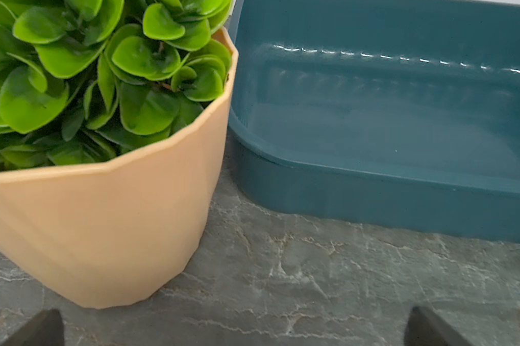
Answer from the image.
From where this photo was taken, how far away is the teal storage box at (434, 114)? Answer in centimetres. Round it. Don't use digits. thirty-three centimetres
Is the teal storage box at (434, 114) left or right of the gripper, and by how much? Answer in centimetres. Round it. Don't use digits. right twenty centimetres
